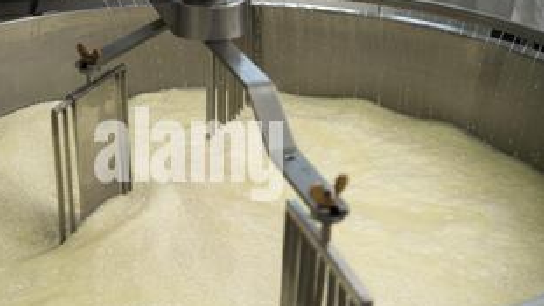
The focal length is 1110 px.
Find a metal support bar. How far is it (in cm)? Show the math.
Position in the image: (287, 144)
Opposite edges: (224, 42), (334, 222)
Apparent span = sqrt((334 - 224)^2 + (222 - 42)^2) = 211 px
True span: about 36.6 cm
Depth = focal length * true span / apparent span = 1110 * 36.6 / 211 = 192.5 cm
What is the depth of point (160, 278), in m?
2.194
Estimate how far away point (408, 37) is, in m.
2.774
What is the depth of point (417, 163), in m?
2.632
